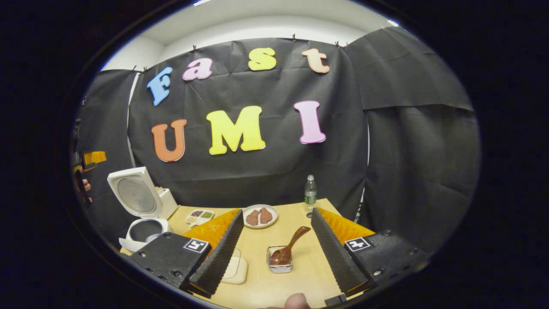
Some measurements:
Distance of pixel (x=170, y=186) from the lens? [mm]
Roughly 760 mm

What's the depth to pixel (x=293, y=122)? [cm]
Roughly 82.1 cm

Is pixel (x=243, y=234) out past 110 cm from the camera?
No

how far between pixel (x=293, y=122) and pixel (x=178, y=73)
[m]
Roughly 0.993 m

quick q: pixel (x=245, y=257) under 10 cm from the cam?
No

